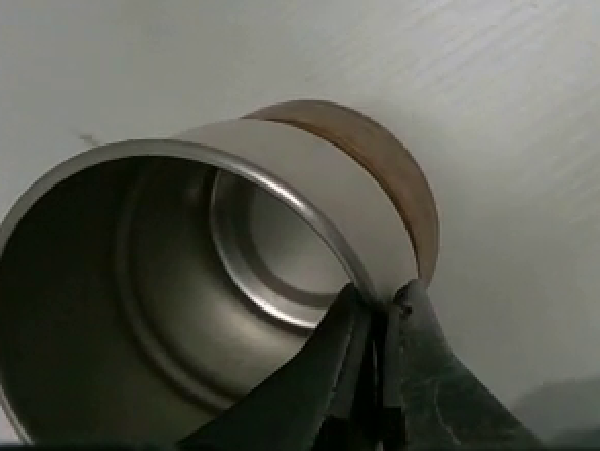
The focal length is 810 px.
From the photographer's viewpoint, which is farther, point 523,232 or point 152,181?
point 523,232

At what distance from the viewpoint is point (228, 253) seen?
210mm

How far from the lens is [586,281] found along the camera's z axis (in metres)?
0.247

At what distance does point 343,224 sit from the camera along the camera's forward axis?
0.460 ft

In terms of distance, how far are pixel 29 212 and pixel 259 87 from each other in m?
0.122

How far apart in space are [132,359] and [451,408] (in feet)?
0.370

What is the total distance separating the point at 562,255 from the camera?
0.248 metres

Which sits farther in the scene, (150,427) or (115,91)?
(115,91)

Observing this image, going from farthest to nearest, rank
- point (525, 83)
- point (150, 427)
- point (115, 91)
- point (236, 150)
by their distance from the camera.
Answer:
point (115, 91)
point (525, 83)
point (150, 427)
point (236, 150)

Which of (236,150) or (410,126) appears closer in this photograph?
(236,150)

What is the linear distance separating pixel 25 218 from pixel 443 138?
137 millimetres

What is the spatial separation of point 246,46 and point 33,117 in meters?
0.081

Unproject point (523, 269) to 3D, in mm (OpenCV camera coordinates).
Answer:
(71, 14, 252)

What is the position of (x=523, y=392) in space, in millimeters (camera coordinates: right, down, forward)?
(73, 55, 260)

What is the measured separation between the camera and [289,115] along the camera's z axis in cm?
25.6

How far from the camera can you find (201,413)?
0.190 m

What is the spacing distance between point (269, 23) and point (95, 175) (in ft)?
0.353

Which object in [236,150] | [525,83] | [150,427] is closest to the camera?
[236,150]

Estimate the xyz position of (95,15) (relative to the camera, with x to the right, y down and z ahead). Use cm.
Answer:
(-6.7, -7.0, 27.6)

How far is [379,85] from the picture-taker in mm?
253

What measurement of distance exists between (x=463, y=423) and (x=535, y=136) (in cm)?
17.7

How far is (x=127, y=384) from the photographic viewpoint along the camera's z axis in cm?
18.2

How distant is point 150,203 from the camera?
7.67 inches
